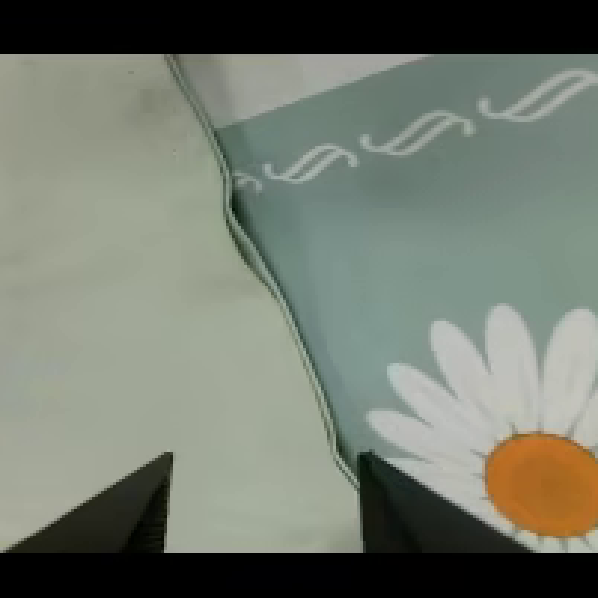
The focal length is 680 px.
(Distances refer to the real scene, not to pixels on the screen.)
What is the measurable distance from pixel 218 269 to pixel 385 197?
2.91 inches

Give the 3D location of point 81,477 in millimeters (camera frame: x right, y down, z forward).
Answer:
(-115, 95, 351)

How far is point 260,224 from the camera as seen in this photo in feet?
0.81

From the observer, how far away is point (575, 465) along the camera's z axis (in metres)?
0.23

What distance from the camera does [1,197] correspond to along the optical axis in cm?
29.8

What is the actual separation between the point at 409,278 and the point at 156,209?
0.337ft

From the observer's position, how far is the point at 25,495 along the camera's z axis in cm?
37.6

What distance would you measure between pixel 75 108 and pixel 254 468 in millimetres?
164

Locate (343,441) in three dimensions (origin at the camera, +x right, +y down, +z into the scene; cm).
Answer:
(1.8, 5.6, 26.6)

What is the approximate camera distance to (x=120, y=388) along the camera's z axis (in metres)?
0.31

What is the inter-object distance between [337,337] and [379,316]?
19mm

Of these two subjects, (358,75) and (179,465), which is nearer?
(358,75)

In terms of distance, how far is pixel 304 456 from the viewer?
0.913 ft

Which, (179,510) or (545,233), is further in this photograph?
(179,510)

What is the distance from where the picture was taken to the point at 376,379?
248mm

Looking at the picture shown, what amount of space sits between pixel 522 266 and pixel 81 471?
0.25 meters

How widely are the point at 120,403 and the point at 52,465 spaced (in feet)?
0.25

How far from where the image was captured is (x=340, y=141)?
22.2 cm

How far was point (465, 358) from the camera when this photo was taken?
22.9cm

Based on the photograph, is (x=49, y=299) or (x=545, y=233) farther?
(x=49, y=299)

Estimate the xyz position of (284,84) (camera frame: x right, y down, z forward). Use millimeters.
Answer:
(-5, -69, 224)
